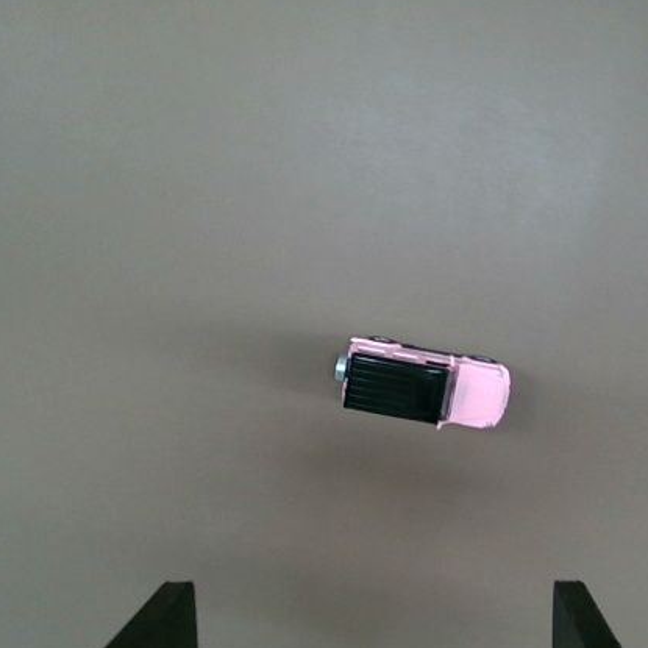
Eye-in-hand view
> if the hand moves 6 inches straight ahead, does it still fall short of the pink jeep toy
yes
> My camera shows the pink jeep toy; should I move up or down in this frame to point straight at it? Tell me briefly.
I'd say up.
